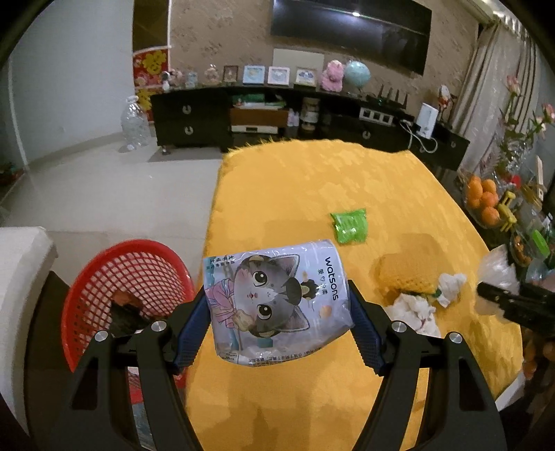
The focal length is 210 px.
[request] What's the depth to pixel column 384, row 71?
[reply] ~1.204 m
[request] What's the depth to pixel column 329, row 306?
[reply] ~0.097 m
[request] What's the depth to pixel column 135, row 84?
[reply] ~1.136 m
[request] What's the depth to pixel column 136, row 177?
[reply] ~1.060 m
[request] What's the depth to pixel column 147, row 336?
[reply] ~0.063 m
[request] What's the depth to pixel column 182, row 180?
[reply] ~1.047 m
